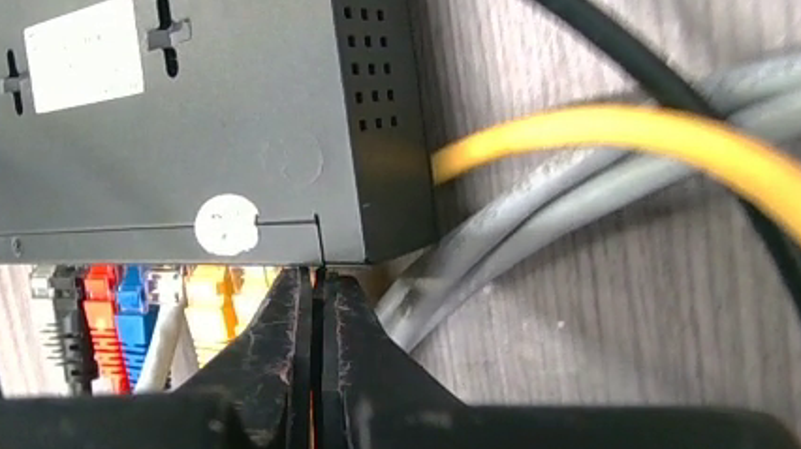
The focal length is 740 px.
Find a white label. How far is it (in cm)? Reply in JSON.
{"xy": [83, 53], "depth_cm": 17.2}
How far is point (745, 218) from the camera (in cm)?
12.2
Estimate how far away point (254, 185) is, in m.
0.144
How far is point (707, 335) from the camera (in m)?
0.130
